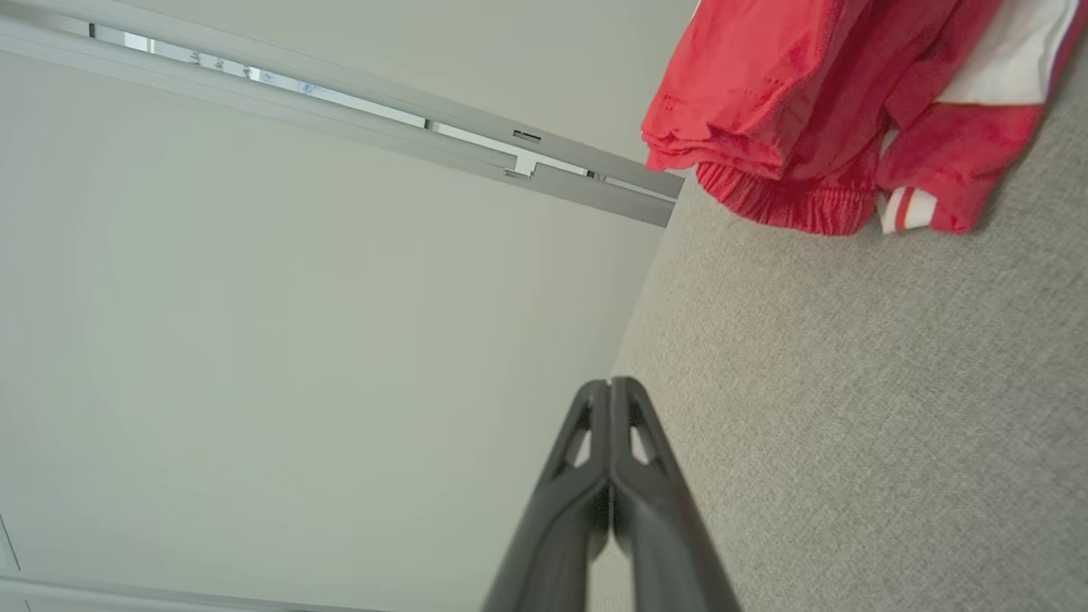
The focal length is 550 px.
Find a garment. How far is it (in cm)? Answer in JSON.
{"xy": [837, 98], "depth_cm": 18.0}
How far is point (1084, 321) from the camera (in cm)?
14.1
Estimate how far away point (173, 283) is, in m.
0.74
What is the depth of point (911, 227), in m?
0.20
